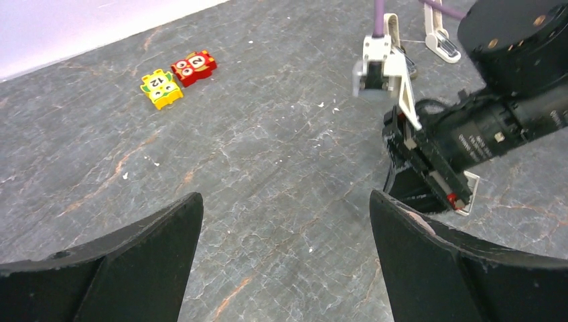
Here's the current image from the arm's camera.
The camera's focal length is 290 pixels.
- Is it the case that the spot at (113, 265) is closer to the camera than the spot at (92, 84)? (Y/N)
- Y
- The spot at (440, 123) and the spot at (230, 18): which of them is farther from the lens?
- the spot at (230, 18)
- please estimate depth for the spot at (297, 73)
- 500 mm
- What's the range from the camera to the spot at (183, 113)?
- 473 mm
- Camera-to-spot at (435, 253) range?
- 82 mm
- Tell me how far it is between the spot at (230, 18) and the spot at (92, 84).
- 289 mm
